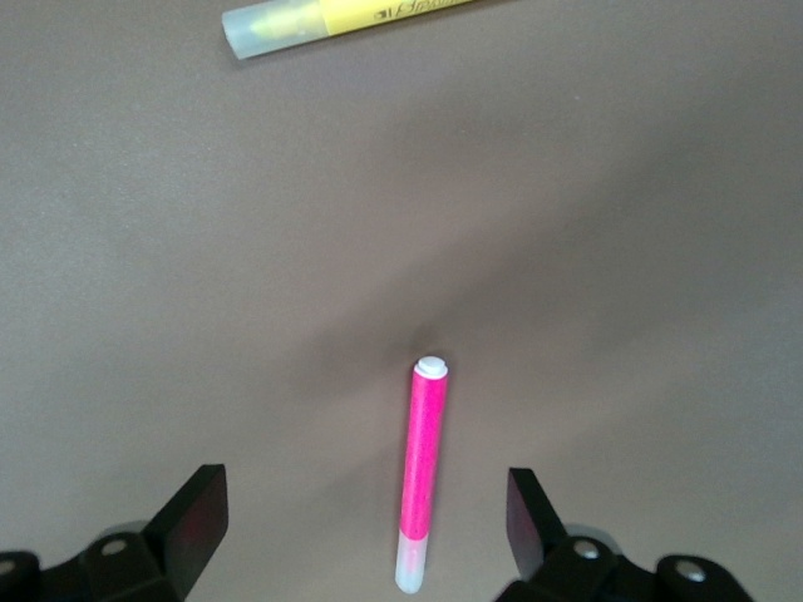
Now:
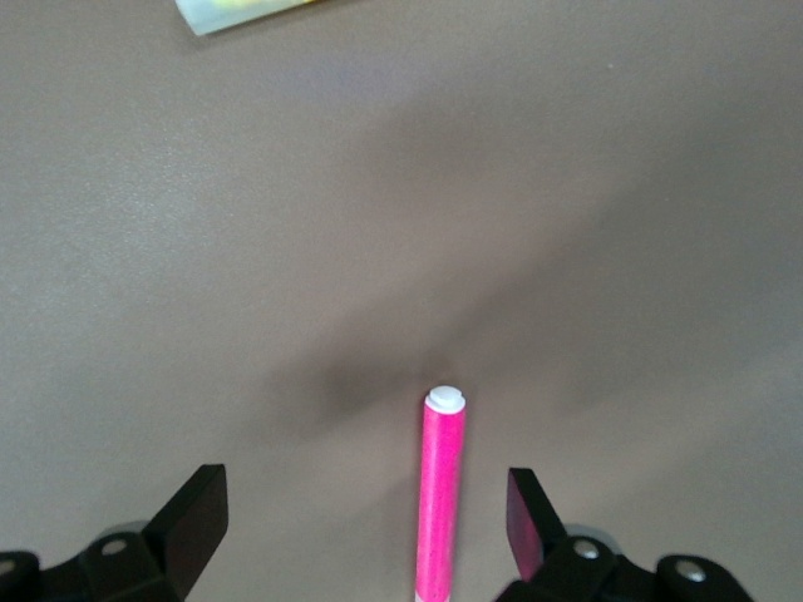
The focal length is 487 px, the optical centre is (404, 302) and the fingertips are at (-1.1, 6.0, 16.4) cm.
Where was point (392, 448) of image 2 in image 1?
[384, 408]
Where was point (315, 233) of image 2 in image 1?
[327, 224]
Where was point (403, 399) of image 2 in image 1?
[394, 367]
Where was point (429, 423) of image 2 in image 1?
[417, 387]
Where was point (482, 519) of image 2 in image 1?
[460, 469]
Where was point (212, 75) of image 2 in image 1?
[249, 91]
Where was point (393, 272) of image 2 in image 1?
[393, 258]
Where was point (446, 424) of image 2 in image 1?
[431, 388]
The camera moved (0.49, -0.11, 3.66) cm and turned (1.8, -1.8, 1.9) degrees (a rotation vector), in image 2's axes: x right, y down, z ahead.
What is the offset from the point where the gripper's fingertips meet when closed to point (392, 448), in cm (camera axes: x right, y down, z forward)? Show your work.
In image 1: (384, 408)
Lens distortion: small
Corrected for the turn = (384, 408) rotated by (-1.8, 1.8, -1.9) degrees = (403, 424)
Parallax in y = 424 − 448 = -24 px
Pixels from centre = 424 − 302 = 122 px
Depth = (focal length × move down − pixels from centre × move ahead) ÷ parallax = (487 × (-0.11) − 122 × 3.66) ÷ (-24) = (-53.57 − 446.52) ÷ (-24) = -500.09 ÷ (-24) = 20.8 cm
Right of the camera = (x − centre x) × depth ÷ focal length = (392 − 404) × 20.8 ÷ 487 = -0.5 cm
Down from the camera = (y − centre y) × depth ÷ focal length = (448 − 302) × 20.8 ÷ 487 = 6.2 cm
Offset = (right, down, depth) − fingertips = (-0.5, 6.2, 20.8) − (-1.1, 6.0, 16.4) = (0.6, 0.2, 4.4) cm
Between the fingers? no
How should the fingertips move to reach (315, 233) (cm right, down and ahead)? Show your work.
In image 1: (327, 224)
Lens distortion: small
Corrected for the turn = (327, 224) rotated by (-1.8, 1.8, -1.9) degrees = (341, 242)
Parallax in x = 341 − 315 = 26 px
Pixels from centre = 341 − 404 = -63 px
Depth = (focal length × move right − pixels from centre × move ahead) ÷ parallax = (487 × 0.49 − (-63) × 3.66) ÷ 26 = (238.63 − (-230.58)) ÷ 26 = 469.21 ÷ 26 = 18.0 cm
Right of the camera = (x − centre x) × depth ÷ focal length = (315 − 404) × 18.0 ÷ 487 = -3.3 cm
Down from the camera = (y − centre y) × depth ÷ focal length = (233 − 302) × 18.0 ÷ 487 = -2.6 cm
Offset = (right, down, depth) − fingertips = (-3.3, -2.6, 18.0) − (-1.1, 6.0, 16.4) = (-2.2, -8.6, 1.6) cm
Between the fingers? no
